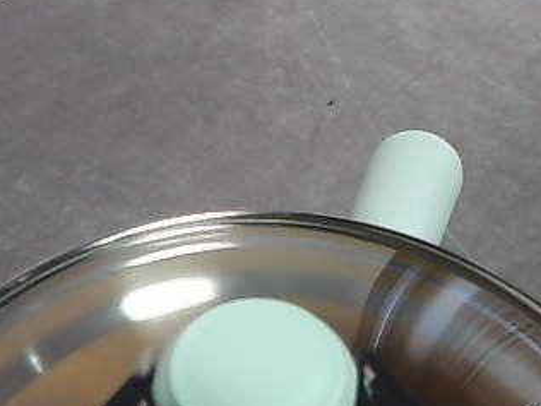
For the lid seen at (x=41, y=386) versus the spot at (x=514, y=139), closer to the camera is the lid seen at (x=41, y=386).
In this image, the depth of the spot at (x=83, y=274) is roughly 0.17 meters.
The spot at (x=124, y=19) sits 0.59 meters from the camera.
